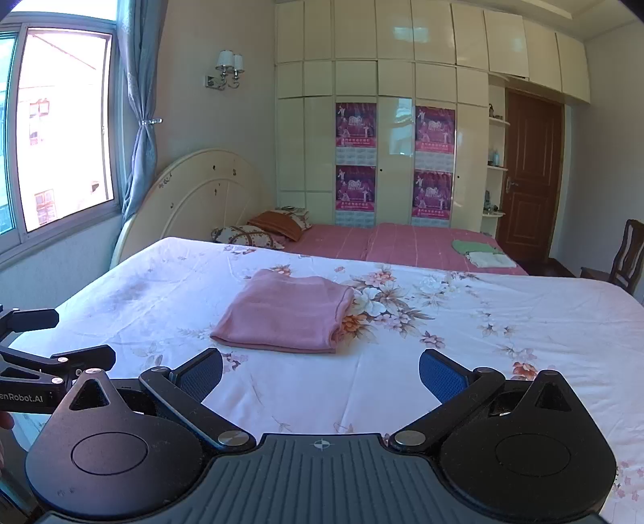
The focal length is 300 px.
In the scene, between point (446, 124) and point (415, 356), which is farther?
point (446, 124)

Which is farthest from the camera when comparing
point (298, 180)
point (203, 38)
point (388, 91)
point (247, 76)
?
point (298, 180)

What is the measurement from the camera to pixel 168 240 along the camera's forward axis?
1.002 metres

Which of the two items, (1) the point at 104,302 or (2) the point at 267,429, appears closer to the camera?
(2) the point at 267,429

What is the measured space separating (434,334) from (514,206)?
3.097m

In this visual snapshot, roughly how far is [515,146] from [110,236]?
11.795 feet

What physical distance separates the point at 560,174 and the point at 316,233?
292.5 cm

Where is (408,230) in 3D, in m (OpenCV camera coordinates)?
(0.643, -0.369, 2.159)

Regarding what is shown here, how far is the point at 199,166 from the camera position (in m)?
1.556

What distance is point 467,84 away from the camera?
208.0 centimetres

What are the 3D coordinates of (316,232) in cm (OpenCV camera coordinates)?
(-3.9, -36.4, 227.2)

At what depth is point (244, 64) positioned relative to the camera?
1863 millimetres

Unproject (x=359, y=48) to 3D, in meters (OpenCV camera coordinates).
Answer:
(0.342, -2.108, 2.142)

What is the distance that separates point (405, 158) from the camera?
2.529 metres

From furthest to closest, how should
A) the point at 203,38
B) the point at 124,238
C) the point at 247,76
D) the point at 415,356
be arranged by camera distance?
the point at 247,76 > the point at 203,38 > the point at 124,238 > the point at 415,356

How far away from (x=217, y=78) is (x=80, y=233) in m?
1.325

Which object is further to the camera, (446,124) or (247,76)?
(446,124)

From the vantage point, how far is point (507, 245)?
9.827 ft

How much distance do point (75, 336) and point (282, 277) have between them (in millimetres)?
532

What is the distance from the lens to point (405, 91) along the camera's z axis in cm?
225.5

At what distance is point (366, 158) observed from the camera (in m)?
2.604

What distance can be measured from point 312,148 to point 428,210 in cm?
123.5

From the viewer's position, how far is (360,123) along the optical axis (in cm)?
247.5
